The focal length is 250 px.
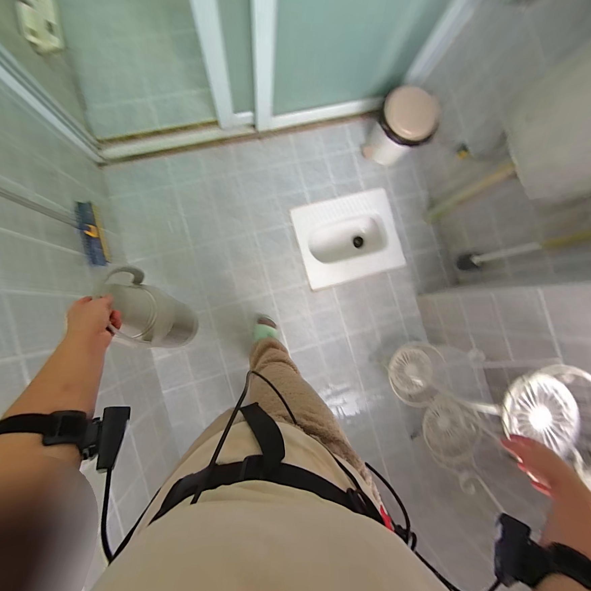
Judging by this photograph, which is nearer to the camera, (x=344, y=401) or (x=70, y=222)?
(x=70, y=222)

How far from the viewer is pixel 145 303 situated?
556mm

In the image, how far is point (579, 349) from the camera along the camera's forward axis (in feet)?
2.238

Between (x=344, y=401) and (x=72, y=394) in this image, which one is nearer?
(x=72, y=394)

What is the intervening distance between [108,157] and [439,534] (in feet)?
7.423

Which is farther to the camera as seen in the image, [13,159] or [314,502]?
[13,159]

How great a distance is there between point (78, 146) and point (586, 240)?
1.807m

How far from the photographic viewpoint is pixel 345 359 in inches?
49.94

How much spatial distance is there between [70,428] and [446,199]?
4.853ft

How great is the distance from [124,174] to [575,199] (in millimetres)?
1692

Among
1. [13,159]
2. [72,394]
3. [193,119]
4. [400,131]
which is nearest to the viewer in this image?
[72,394]

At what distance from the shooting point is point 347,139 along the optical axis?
129.8cm

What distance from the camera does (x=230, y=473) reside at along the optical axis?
28.4 centimetres

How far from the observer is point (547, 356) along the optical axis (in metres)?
0.769

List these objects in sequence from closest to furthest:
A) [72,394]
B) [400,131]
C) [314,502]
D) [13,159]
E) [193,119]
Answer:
[314,502] < [72,394] < [13,159] < [400,131] < [193,119]

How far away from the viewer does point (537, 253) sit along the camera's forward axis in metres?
0.905

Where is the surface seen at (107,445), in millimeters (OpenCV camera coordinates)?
(-226, 180, 304)

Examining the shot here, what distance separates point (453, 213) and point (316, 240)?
0.658 meters

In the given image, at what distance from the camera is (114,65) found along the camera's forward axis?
1.201 m

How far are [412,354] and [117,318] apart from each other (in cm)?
118.7

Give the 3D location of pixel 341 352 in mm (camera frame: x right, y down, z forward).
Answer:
(229, 288, 1264)

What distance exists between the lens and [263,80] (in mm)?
977

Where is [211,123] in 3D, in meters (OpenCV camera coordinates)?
(-0.406, -0.830, 1.221)
